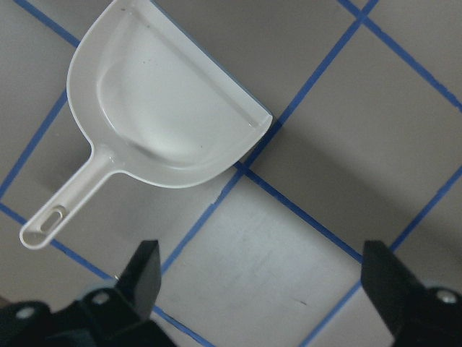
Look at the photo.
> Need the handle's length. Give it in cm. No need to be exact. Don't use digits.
Seventeen centimetres
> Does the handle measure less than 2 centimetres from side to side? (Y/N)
N
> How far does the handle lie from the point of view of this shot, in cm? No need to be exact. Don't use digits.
Forty-four centimetres
